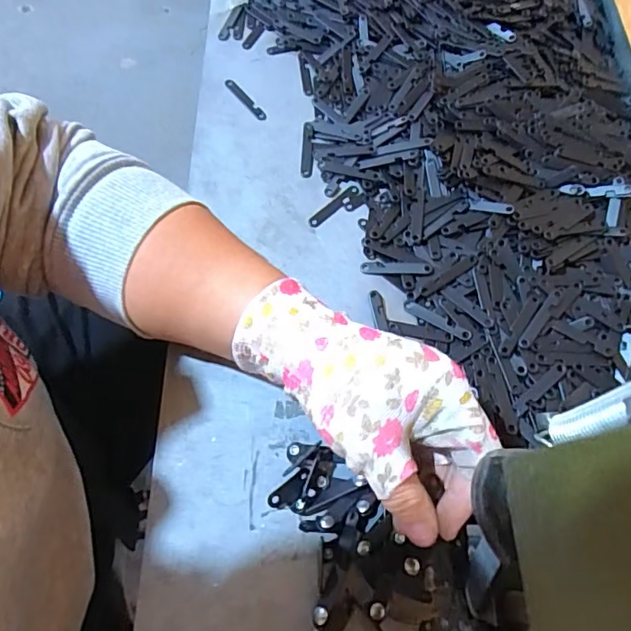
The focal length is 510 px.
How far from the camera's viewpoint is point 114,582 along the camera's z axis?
0.560 metres

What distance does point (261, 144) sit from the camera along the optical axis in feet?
1.350

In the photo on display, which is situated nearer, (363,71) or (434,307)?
(434,307)

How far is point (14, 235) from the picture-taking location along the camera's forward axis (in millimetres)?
294

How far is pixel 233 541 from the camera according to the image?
0.315m

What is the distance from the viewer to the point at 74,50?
1635mm

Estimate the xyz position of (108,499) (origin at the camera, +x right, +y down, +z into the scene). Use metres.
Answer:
(-0.215, 0.188, 0.581)

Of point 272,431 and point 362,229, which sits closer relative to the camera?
point 272,431

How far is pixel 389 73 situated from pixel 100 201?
11.02 inches

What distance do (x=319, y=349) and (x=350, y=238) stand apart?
15.3cm

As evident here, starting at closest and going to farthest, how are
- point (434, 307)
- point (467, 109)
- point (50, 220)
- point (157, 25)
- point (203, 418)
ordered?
point (50, 220) < point (203, 418) < point (434, 307) < point (467, 109) < point (157, 25)

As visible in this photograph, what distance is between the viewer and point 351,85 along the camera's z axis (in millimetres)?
438

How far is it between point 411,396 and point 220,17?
0.409 m

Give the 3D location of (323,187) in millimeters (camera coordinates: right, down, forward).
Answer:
(7, -104, 403)

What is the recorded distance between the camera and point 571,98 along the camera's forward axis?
41.0 cm

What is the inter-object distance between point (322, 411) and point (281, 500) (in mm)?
90

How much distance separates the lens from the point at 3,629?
0.898ft

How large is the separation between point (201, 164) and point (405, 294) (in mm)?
192

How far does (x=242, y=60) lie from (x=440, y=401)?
0.358 metres

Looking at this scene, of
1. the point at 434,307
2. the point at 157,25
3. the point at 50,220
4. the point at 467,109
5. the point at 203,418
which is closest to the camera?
the point at 50,220

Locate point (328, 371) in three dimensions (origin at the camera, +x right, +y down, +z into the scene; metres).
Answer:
(0.007, 0.025, 0.252)

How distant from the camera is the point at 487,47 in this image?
0.428m

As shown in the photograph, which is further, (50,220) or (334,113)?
(334,113)
